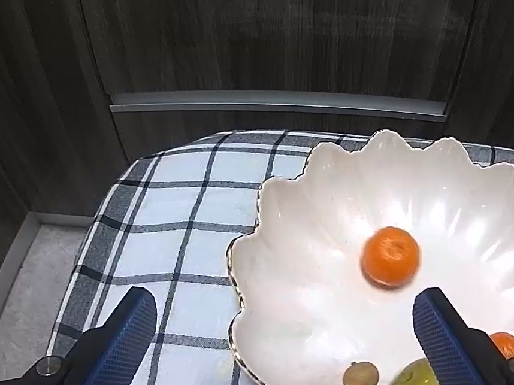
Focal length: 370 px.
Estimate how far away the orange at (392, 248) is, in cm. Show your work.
True span ≈ 4.7 cm
Edges: (385, 288), (396, 227)
Span in pixels = √((396 − 385)² + (288 − 227)²) = 62 px
Distance from the camera = focal length × true span / span in pixels = 370 × 4.7 / 62 = 28.0 cm
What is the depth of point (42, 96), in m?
0.571
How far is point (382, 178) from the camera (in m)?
0.319
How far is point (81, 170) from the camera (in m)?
0.716
